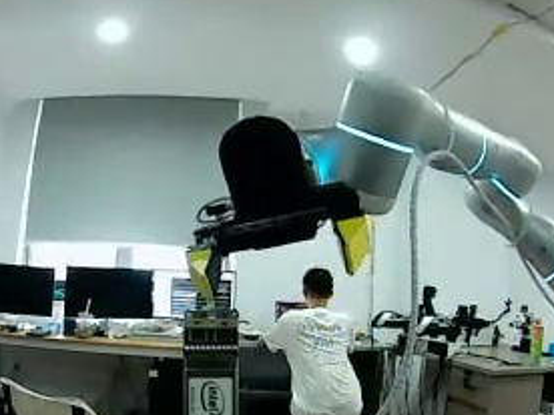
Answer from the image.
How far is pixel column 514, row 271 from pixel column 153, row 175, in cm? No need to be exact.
The distance is about 311 cm.
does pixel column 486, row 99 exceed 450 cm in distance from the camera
no
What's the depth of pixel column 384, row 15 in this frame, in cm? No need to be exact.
208 cm or so.
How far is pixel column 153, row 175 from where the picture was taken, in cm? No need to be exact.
I'd say 311 cm.
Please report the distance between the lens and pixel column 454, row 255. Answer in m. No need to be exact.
Approximately 3.27 m.
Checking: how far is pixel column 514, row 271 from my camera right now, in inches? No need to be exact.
About 129 in from the camera.
